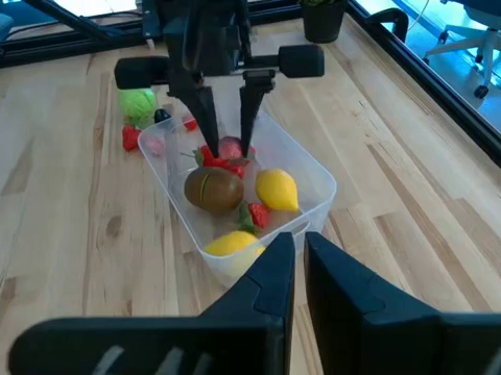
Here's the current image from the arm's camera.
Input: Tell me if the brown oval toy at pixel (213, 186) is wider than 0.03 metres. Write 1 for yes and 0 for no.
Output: 1
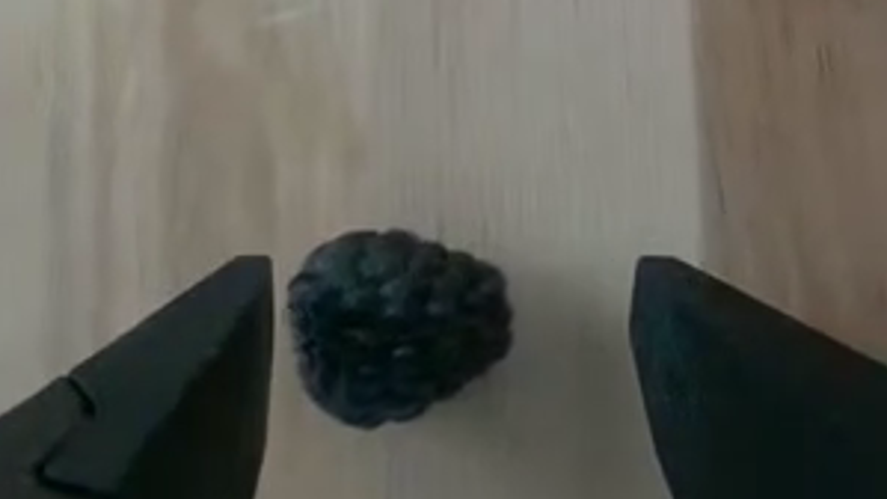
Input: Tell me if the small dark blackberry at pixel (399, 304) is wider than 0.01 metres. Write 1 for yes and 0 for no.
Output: 1
